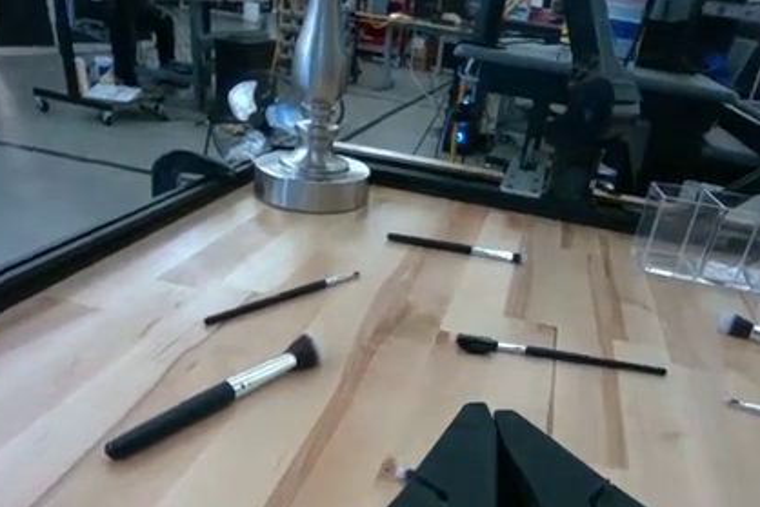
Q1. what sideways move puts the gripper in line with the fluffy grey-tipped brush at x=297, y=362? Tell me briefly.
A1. Roughly 93 mm to the left.

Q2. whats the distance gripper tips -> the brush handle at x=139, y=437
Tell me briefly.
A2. About 216 mm straight-line.

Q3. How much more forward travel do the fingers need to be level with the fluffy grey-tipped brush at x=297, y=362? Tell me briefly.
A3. Looks like 205 mm.

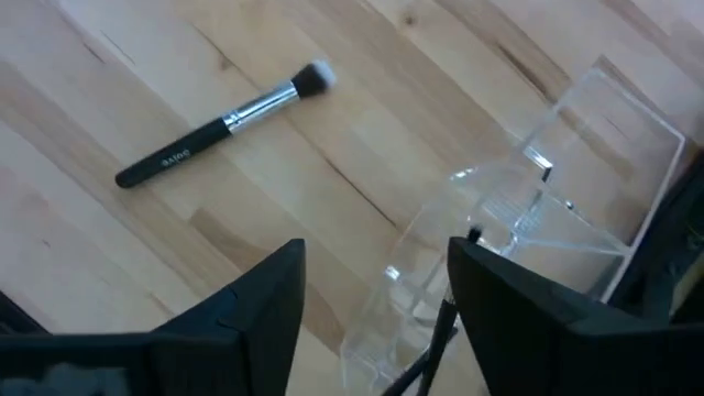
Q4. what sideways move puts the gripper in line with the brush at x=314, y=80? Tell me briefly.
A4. Roughly 32 mm to the left.

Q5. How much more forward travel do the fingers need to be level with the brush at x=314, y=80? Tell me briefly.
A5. Looks like 127 mm.

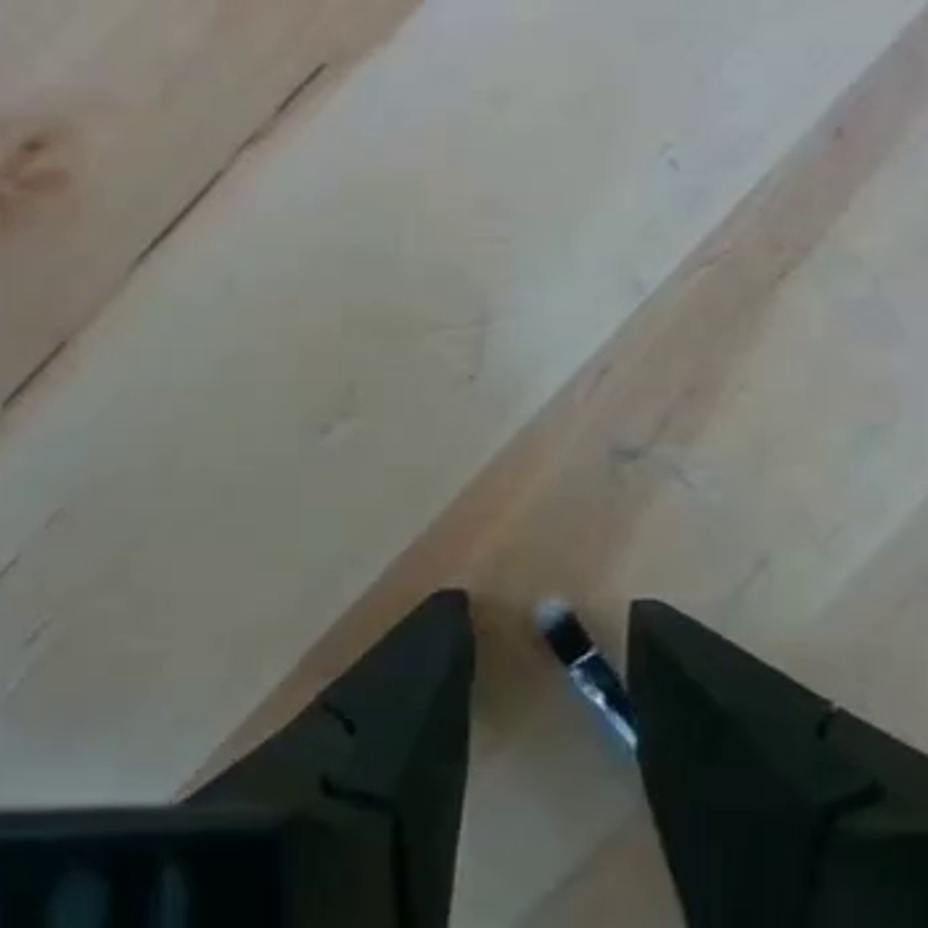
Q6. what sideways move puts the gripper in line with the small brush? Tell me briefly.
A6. Roughly 4 mm to the right.

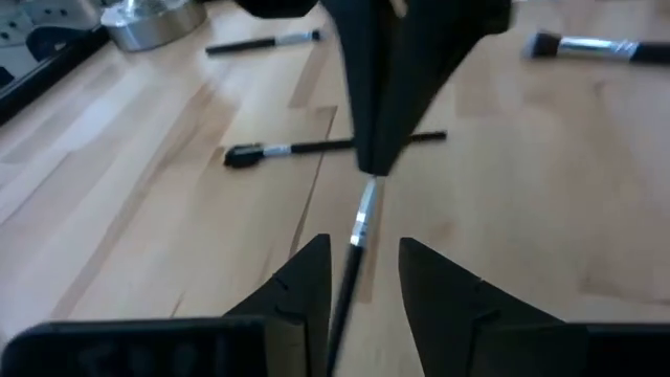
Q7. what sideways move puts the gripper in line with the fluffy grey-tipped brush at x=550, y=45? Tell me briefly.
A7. Roughly 150 mm to the right.

